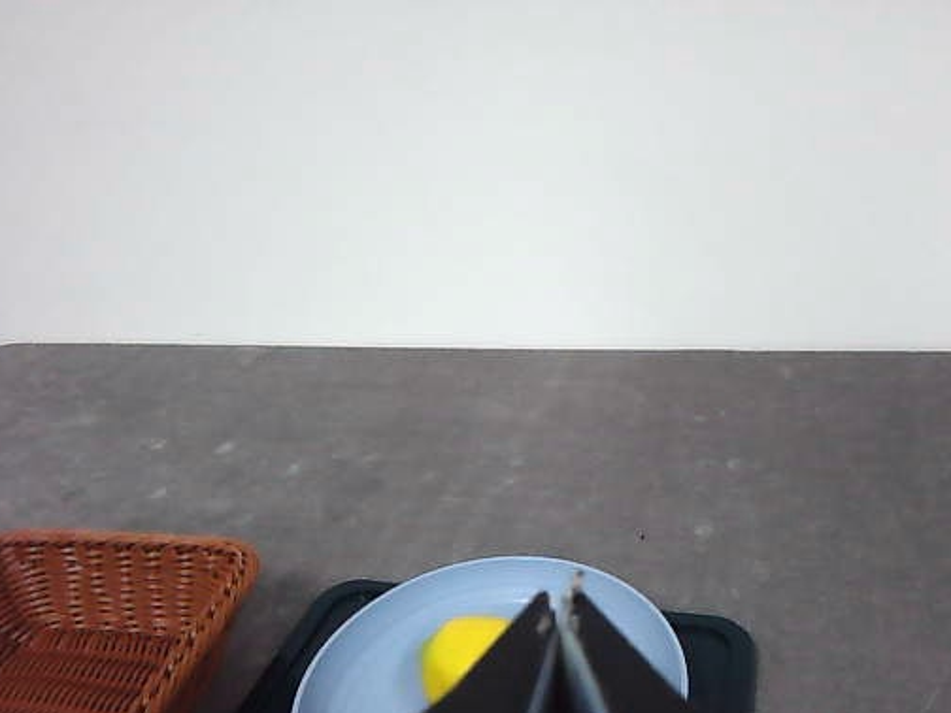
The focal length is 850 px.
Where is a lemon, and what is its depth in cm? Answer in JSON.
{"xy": [461, 640], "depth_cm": 41.8}
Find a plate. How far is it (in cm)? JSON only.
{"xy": [361, 696], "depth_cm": 45.6}
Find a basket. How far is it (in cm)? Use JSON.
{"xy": [80, 636], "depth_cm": 51.9}
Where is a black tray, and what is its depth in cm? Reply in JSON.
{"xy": [721, 659], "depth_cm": 46.9}
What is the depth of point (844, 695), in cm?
44.7
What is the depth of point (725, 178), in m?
0.731
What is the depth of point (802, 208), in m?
0.731
